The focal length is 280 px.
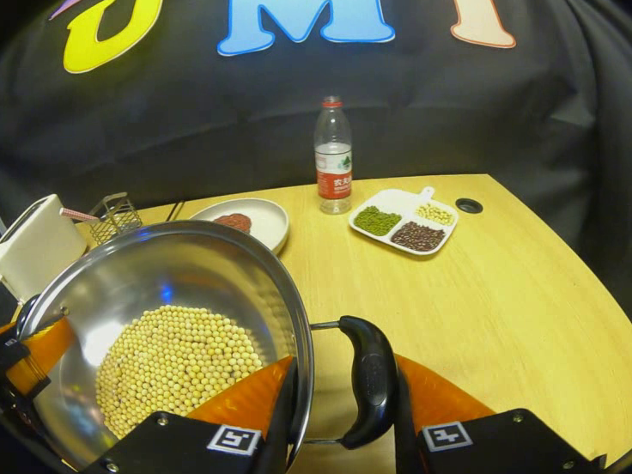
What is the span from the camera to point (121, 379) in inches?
6.41

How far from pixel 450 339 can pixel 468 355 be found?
3.0cm

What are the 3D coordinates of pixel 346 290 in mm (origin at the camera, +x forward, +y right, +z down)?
(347, 39, 79)

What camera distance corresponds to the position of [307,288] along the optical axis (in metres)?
0.358

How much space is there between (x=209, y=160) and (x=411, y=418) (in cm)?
59.5

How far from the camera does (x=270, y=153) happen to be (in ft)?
1.778

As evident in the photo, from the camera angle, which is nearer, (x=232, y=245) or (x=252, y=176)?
(x=232, y=245)

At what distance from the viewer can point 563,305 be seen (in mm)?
260

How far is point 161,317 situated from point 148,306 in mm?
24

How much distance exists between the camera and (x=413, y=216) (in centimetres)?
43.5

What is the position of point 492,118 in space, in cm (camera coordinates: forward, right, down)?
(47.5, 39.1, -31.2)

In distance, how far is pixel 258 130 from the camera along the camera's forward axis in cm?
51.1

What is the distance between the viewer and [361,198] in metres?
0.523

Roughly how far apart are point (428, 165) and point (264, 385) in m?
0.593

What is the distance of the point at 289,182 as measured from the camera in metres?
0.586

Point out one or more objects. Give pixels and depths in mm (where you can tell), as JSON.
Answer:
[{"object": "water bottle", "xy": [333, 158]}, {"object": "wooden table", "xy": [514, 318], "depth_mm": 267}]

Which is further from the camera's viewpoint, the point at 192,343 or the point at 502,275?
the point at 502,275

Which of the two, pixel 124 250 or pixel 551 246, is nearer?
pixel 124 250
